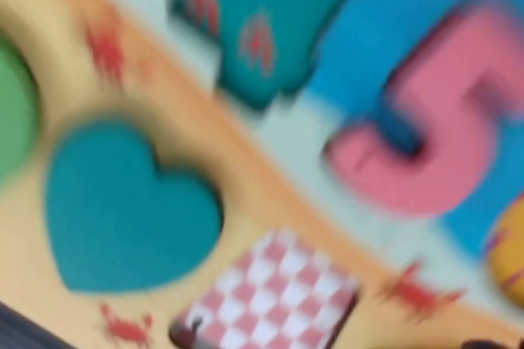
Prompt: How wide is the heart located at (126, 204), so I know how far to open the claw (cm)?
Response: 3.6

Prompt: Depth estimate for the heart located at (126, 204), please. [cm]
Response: 16.4

